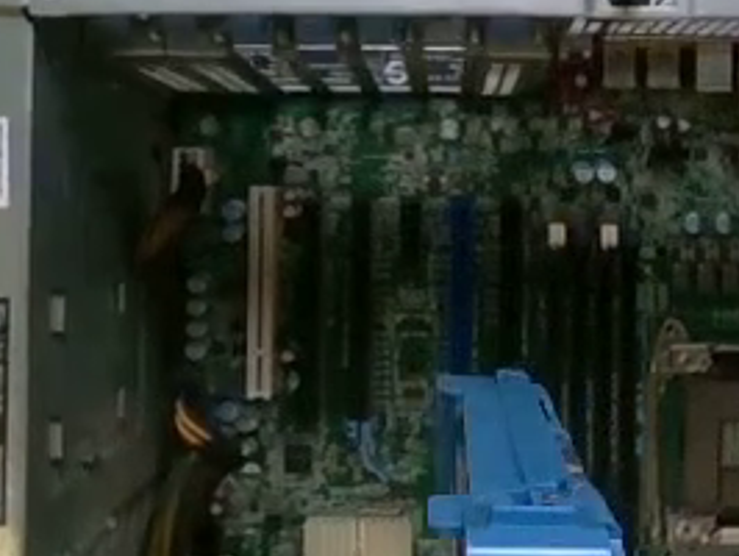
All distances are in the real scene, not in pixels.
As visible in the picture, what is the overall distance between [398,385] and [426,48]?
0.16 metres

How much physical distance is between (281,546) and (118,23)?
0.23 meters

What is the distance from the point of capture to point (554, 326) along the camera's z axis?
0.45m

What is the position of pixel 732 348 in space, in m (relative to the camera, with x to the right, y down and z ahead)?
(0.150, 0.029, 0.446)

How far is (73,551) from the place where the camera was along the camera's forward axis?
14.21 inches

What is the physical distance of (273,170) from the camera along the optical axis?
458 mm

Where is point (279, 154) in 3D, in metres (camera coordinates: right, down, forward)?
(-0.037, -0.051, 0.452)

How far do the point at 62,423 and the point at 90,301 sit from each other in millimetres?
43

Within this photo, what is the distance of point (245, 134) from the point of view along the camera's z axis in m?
0.46

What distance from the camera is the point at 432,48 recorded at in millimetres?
353

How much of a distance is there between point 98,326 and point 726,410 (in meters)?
0.25

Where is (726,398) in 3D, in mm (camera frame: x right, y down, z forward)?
(148, 50, 448)

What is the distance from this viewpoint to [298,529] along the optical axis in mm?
465

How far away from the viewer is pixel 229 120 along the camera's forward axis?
0.46 metres

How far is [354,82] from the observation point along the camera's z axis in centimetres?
42.2

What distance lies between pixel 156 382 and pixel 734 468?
23.9 cm

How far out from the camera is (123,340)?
1.333ft

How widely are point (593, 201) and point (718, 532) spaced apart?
0.14 meters
